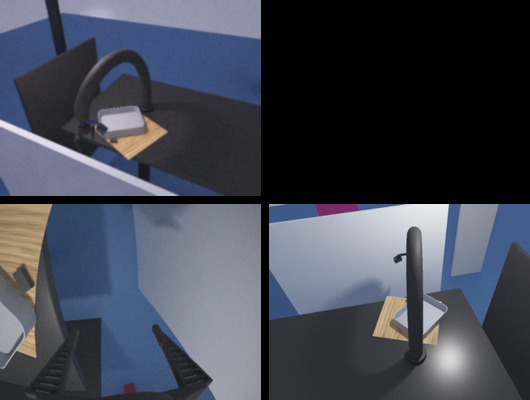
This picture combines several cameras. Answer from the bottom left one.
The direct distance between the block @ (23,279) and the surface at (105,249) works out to 0.85 meters.
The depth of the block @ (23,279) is 0.15 meters.
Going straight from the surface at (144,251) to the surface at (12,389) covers 1.11 meters.
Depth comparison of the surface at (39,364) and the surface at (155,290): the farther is the surface at (155,290).
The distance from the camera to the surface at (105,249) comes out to 0.92 meters.
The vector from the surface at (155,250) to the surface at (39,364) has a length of 0.64 meters.
